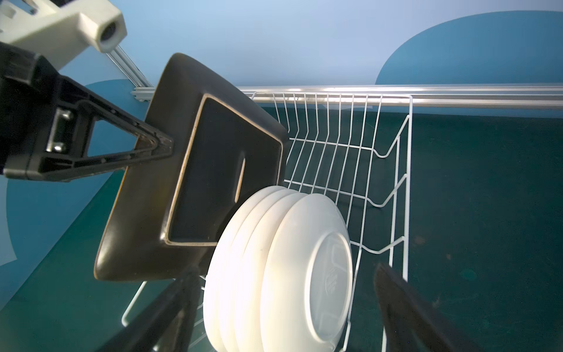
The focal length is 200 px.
### Estimate how far from the lens point (421, 299) is.
A: 1 in
B: 3 in
B

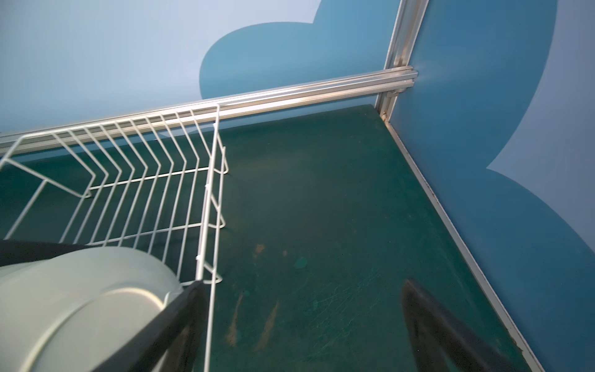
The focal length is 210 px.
### Estimate how far from the lens point (149, 236) is.
A: 115 in
B: 28 in
C: 56 in
D: 13 in
D

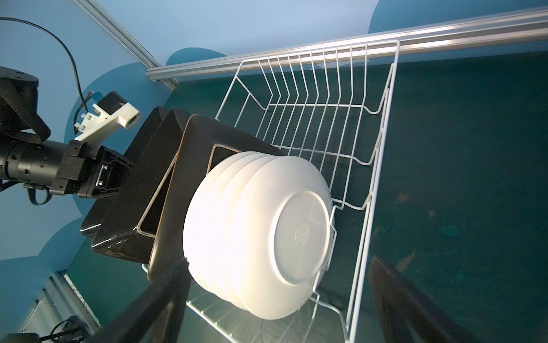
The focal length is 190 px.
### Estimate how far from the lens point (197, 277) is.
A: 9 in
B: 19 in
A

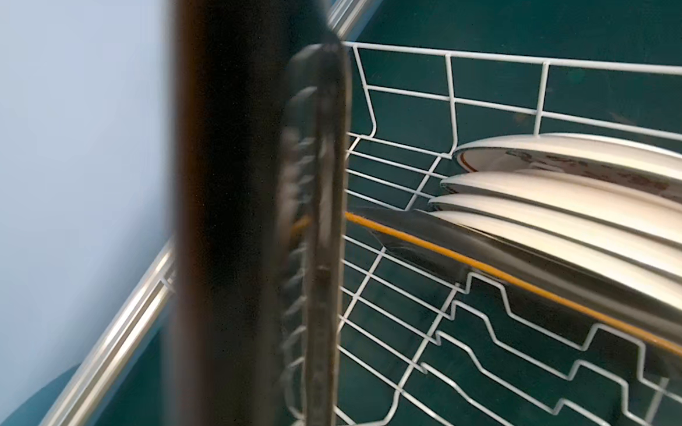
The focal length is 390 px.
### Estimate how far from the lens point (24, 105) is.
A: 7 in
B: 20 in
C: 12 in
D: 4 in
C

